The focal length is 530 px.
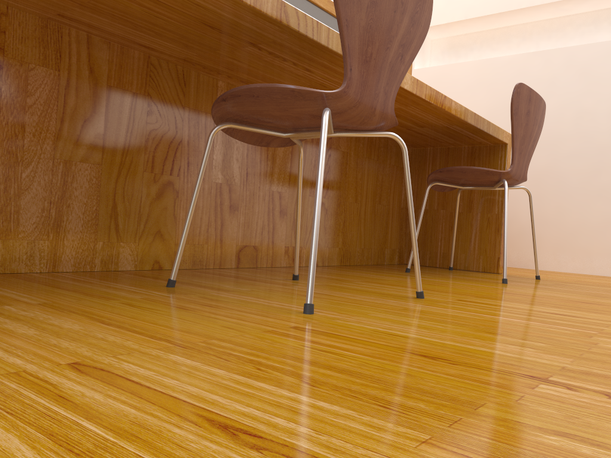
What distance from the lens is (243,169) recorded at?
1658 millimetres

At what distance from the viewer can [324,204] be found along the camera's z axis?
200 centimetres

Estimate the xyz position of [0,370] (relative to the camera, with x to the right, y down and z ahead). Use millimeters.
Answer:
(-258, 120, 447)

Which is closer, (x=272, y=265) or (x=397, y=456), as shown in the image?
(x=397, y=456)

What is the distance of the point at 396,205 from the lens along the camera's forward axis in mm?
2444

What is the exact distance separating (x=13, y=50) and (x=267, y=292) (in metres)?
0.74

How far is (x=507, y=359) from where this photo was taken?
24.3 inches

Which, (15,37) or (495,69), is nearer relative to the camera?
(15,37)

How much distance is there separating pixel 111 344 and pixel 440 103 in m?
1.41

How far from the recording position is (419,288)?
1175 millimetres

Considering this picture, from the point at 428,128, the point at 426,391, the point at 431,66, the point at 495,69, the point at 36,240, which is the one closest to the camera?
the point at 426,391

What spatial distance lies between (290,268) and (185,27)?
88 cm

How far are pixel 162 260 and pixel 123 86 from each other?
1.52 feet

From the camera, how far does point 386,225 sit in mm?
2384

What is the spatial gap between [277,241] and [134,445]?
1.49m

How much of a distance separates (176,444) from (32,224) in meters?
0.99

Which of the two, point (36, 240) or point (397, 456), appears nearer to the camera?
point (397, 456)

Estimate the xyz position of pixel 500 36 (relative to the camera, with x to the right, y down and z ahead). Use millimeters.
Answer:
(1209, -1194, 3283)

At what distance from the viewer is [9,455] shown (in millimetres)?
294

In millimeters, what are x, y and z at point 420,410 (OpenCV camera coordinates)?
(90, 143, 417)

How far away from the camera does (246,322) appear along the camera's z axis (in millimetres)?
742

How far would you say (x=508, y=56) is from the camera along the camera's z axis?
9.94 ft

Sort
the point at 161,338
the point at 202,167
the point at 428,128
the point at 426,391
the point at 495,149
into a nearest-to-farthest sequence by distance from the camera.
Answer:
1. the point at 426,391
2. the point at 161,338
3. the point at 202,167
4. the point at 428,128
5. the point at 495,149
